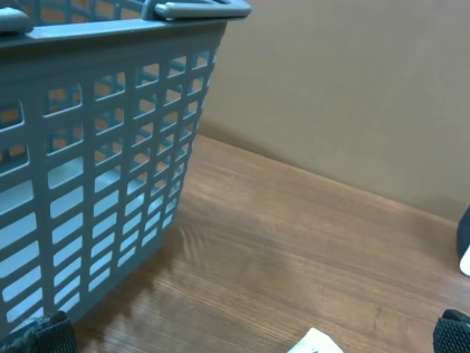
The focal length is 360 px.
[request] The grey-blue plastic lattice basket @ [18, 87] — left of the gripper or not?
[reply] Yes.
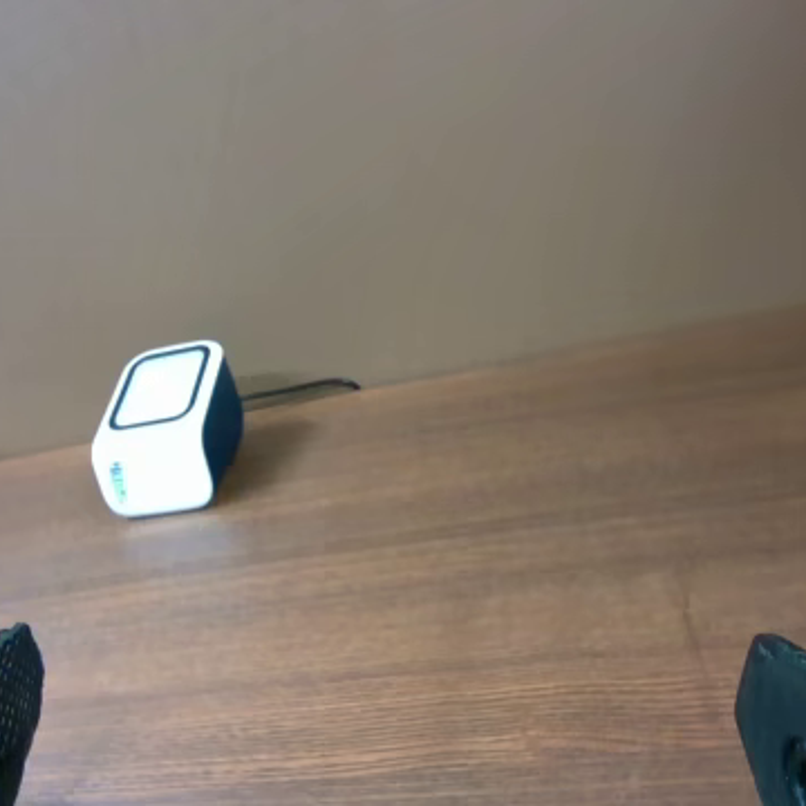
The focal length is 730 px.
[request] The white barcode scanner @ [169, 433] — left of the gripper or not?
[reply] Yes.
